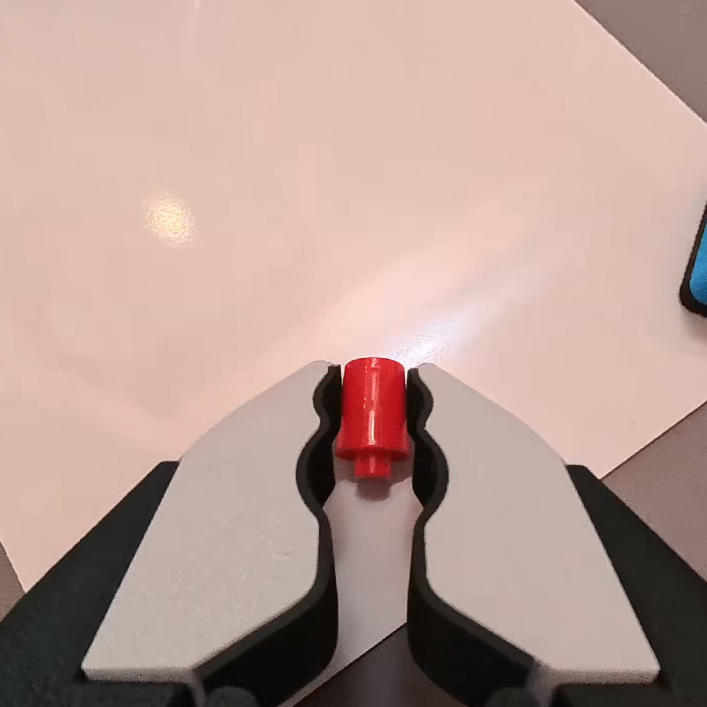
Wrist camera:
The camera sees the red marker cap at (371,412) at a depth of 12.7 centimetres.
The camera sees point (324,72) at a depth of 18.8 centimetres.
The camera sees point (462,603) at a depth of 6.8 centimetres.
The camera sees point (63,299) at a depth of 16.7 centimetres.
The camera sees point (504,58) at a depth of 18.4 centimetres.
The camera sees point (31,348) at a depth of 16.2 centimetres.
